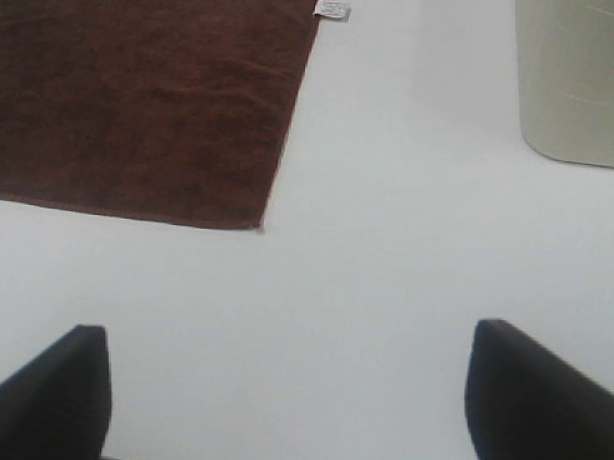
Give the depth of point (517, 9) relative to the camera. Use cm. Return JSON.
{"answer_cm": 59.6}

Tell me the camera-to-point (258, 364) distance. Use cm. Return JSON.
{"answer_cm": 38.2}

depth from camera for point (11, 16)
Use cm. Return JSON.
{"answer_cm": 60.3}

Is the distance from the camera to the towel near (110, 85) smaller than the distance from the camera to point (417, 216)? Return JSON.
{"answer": false}

